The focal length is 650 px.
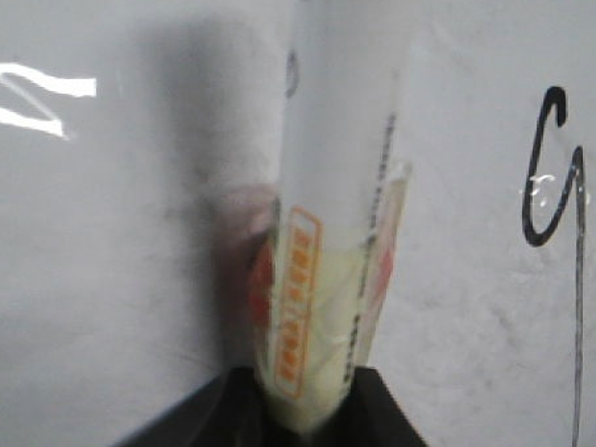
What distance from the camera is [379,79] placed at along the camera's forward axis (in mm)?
73

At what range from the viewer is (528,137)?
0.548 feet

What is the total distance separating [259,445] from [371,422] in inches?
0.63

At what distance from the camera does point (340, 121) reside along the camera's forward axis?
0.074m

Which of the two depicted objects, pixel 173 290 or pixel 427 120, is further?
pixel 427 120

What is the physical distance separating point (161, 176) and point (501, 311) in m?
0.113

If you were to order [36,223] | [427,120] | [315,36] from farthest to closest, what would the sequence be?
[427,120] → [36,223] → [315,36]

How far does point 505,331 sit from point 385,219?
66mm

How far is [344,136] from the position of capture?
0.246 ft

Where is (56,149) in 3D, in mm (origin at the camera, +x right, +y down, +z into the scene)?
(-35, -11, 94)

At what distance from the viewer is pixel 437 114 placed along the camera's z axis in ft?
0.470

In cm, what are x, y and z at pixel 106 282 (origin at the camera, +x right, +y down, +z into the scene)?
(-3.0, 0.9, 10.4)

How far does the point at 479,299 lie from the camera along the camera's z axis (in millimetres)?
171

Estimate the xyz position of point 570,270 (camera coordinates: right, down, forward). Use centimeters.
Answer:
(8.3, 1.5, 19.8)

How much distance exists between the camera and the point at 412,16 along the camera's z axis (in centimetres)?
13.1

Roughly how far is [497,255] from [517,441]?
69 mm

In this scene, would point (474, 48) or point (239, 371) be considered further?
point (474, 48)

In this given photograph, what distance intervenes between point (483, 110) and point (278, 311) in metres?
0.087

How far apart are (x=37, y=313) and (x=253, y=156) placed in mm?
44

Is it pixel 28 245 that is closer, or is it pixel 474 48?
pixel 28 245

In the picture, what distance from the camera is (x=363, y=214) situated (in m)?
0.081

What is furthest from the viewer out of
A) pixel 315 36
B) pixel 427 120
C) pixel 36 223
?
pixel 427 120

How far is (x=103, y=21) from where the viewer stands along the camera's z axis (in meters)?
0.094
